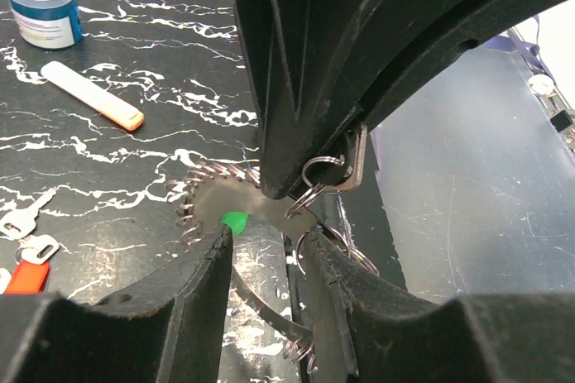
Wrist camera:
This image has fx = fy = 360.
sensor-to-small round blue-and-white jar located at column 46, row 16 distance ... 37 cm
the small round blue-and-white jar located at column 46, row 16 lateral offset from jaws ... left: 23 cm
